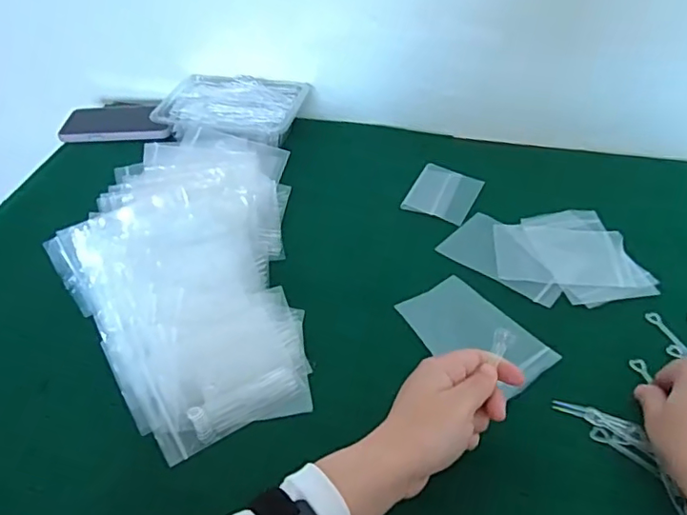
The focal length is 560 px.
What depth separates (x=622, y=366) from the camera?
1.556ft

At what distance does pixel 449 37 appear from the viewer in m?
0.84

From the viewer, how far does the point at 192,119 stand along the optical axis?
0.67m

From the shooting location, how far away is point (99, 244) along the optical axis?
18.87 inches

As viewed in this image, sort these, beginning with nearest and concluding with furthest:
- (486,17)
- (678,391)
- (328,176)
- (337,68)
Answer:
(678,391) < (328,176) < (486,17) < (337,68)

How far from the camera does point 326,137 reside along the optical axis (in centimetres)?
69.5

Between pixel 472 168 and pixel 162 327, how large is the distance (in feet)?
1.31

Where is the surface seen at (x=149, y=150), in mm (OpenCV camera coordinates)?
(-210, -115, 592)

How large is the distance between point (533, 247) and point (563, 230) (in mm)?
44

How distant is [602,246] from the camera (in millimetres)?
565

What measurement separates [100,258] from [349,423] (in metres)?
0.25

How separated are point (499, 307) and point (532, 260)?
0.07 m

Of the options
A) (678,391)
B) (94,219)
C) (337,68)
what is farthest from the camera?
(337,68)

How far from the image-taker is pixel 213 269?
48.0 cm

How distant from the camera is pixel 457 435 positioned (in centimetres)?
36.3

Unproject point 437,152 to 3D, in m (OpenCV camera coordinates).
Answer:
(0.111, -0.125, 0.686)

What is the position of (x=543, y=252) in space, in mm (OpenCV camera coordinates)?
(192, -4, 564)

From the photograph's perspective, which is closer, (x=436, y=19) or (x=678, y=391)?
(x=678, y=391)

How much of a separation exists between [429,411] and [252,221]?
0.25 m

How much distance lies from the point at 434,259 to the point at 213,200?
22.0 cm

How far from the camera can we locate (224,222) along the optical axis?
50.9 cm

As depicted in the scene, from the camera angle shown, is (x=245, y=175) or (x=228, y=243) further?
(x=245, y=175)
